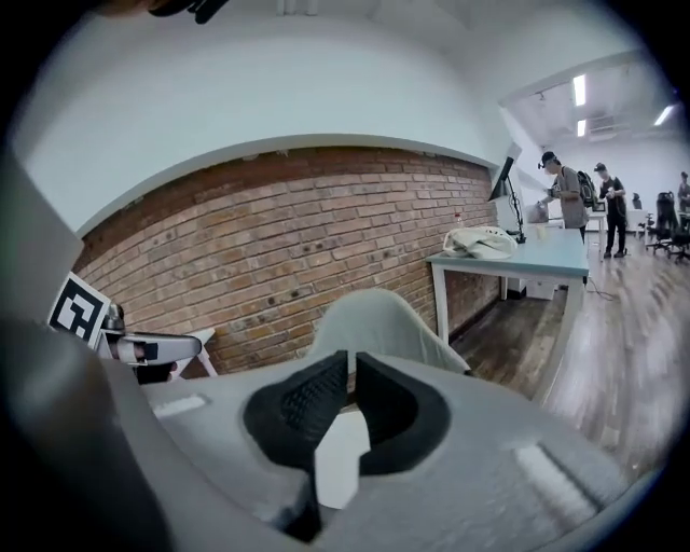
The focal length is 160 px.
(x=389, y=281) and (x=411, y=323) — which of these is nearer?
(x=411, y=323)

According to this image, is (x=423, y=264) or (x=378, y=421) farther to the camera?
(x=423, y=264)

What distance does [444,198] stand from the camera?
0.998 meters

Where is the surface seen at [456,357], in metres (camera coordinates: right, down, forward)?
(0.272, 0.215, 0.340)

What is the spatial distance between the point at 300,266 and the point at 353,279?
264 mm

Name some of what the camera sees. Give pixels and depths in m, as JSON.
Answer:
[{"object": "chair", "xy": [372, 314], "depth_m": 0.507}]

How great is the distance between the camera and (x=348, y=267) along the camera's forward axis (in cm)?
79.4

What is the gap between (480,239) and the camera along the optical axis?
63.0 cm

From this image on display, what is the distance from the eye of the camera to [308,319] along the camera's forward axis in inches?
29.39

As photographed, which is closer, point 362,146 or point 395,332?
point 395,332

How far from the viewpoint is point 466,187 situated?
1091 mm

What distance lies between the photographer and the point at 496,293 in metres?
1.422

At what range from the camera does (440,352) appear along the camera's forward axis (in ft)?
1.239

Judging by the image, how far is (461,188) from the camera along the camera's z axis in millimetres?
1070

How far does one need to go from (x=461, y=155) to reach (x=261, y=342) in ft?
5.754

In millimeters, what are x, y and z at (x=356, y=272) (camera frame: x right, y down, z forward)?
(38, -1, 810)

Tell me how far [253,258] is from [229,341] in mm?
406

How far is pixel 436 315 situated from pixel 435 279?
0.278 m
